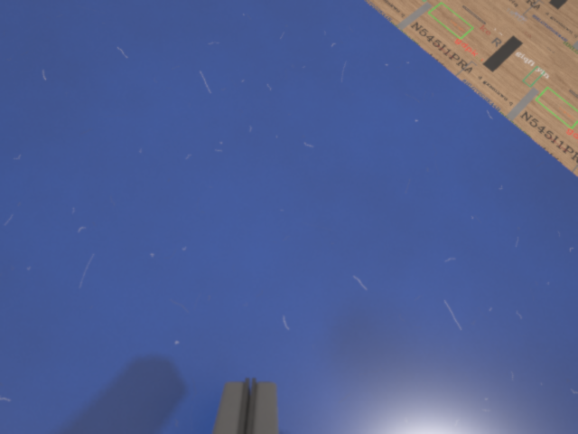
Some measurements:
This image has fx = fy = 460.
jaw alignment to the spot at <366, 7> (mm): right 52, up 88
the spot at <207, 252> relative offset (hand frame) (mm): left 24, up 1, forward 74
jaw tips to the spot at <484, 322> forward along the approach axis (mm): 68
fingertip plane to the spot at <366, 7> (mm): 194
the spot at <484, 322> left/right of gripper: right
